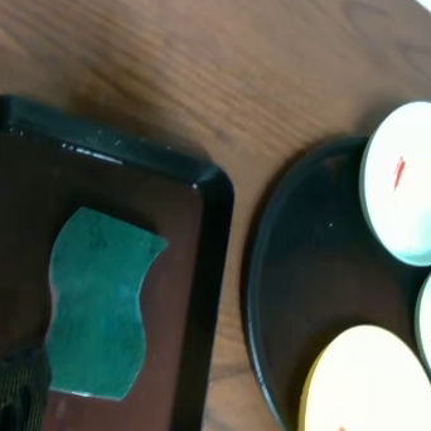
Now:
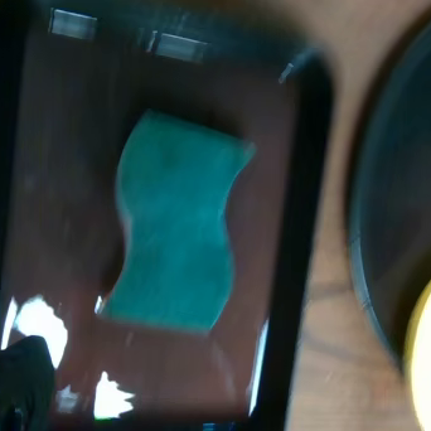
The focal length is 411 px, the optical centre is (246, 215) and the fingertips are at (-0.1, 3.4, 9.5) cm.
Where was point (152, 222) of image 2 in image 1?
[77, 296]
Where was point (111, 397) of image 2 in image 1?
out of view
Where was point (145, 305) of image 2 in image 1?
[65, 372]
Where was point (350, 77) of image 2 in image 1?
[243, 194]
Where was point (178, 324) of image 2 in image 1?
[94, 391]
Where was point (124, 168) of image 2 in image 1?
[56, 251]
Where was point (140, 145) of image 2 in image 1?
[73, 232]
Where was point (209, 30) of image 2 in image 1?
[135, 152]
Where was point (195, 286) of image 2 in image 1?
[112, 356]
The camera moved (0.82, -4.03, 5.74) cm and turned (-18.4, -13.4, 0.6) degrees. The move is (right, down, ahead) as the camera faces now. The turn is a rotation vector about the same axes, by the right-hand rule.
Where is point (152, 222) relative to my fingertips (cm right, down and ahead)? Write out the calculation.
Same point in image 1: (77, 296)
Lens distortion: small
Corrected for the turn = (77, 296) rotated by (18.4, 13.4, -0.6) degrees = (183, 162)
Disparity in y = 162 - 222 = -60 px
Pixels from centre = 162 - 215 = -53 px
Depth = (focal length * move down - pixels from centre * move ahead) / disparity = (411 * (-4.03) - (-53) * 5.74) / (-60) = (-1656.33 - (-304.22)) / (-60) = -1352.11 / (-60) = 22.5 cm
Right of the camera = (x - centre x) * depth / focal length = (152 - 246) * 22.5 / 411 = -5.1 cm
Down from the camera = (y - centre y) * depth / focal length = (222 - 215) * 22.5 / 411 = 0.4 cm
Offset = (right, down, depth) - fingertips = (-5.1, 0.4, 22.5) - (-0.1, 3.4, 9.5) = (-5.0, -3.0, 13.0) cm
Would the fingertips close on that exact spot? no
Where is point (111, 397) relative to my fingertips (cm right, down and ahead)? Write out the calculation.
Same point in image 1: out of view, so can't triangulate
Depth by eye ≈ 26.7 cm
Right of the camera = (x - centre x) * depth / focal length = (111 - 246) * 26.7 / 411 = -8.8 cm
Down from the camera = (y - centre y) * depth / focal length = (397 - 215) * 26.7 / 411 = 11.8 cm
Offset = (right, down, depth) - fingertips = (-8.8, 11.8, 26.7) - (-0.1, 3.4, 9.5) = (-8.7, 8.4, 17.2) cm
Would the fingertips close on that exact spot? no
